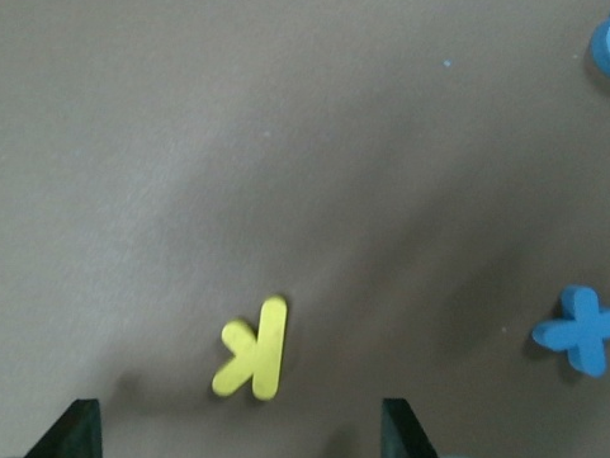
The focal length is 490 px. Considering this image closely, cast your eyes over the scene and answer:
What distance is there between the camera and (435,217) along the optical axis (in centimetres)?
17.2

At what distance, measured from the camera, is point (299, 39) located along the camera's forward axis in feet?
0.547

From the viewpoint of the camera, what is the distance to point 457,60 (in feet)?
0.561

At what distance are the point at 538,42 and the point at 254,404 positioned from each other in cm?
15.9

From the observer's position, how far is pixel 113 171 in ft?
0.536

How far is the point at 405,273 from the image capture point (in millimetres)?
172

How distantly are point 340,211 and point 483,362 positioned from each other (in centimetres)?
7.3

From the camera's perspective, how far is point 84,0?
0.161m

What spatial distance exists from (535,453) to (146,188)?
6.47 inches

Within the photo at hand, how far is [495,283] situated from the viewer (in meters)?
0.175

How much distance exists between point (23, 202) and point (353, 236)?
0.373 feet

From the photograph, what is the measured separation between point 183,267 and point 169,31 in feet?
0.264

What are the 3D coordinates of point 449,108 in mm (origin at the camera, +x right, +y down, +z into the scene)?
(49, -41, 171)

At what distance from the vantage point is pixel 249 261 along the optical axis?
6.61 inches

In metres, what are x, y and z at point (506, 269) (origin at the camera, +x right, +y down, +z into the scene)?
(0.070, 0.014, 0.175)

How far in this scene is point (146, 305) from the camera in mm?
166

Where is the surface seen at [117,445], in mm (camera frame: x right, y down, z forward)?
(-65, 76, 167)

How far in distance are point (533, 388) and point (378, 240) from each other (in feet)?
0.248
